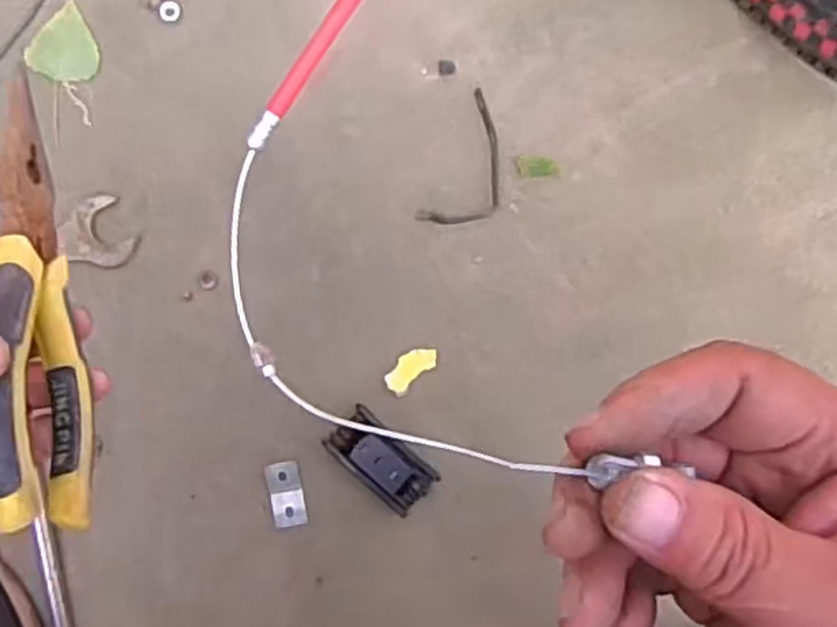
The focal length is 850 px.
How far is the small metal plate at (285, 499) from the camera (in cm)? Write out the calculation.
Opposite edges: (280, 461), (293, 528)
Actual size ≈ 5.5 cm
Apparent size = sqrt((293 - 280)^2 + (528 - 461)^2) = 68 px
Distance from the camera = focal length * actual size / apparent size = 850 * 5.5 / 68 = 68.8 cm
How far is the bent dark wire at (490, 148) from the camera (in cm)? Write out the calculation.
Opposite edges: (481, 88), (421, 222)
Actual size ≈ 12.0 cm
Apparent size = sqrt((481 - 421)^2 + (222 - 88)^2) = 147 px
Distance from the camera = focal length * actual size / apparent size = 850 * 12.0 / 147 = 69.4 cm
